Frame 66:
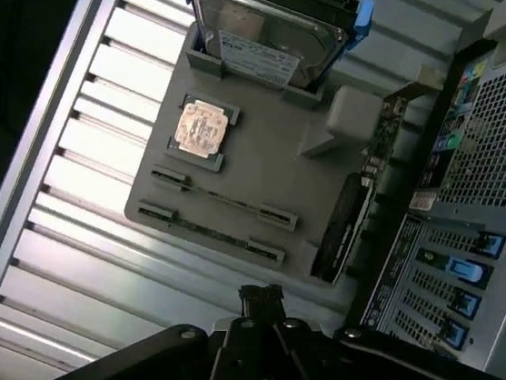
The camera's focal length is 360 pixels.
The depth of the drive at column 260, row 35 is 24.0 cm.
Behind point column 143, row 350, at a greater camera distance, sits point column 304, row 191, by 26.0 cm.
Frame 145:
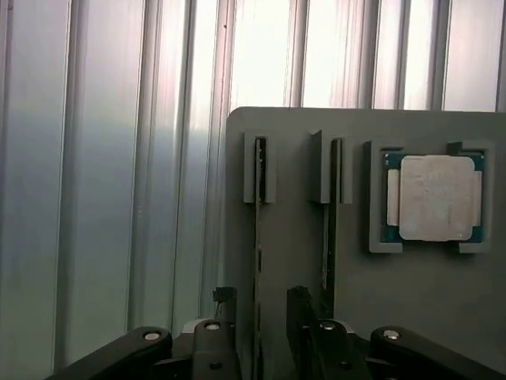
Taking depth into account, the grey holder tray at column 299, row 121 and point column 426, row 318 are 12.6 cm apart.
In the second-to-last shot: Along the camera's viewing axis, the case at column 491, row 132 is 27.6 cm out.
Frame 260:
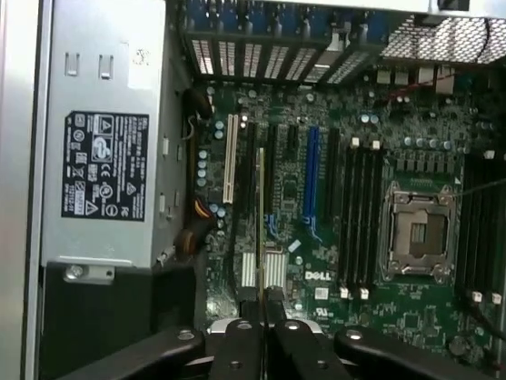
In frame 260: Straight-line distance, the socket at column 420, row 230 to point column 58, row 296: 33.3 cm.
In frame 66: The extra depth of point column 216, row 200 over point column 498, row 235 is 12.4 cm.
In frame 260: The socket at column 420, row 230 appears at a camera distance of 37.3 cm.
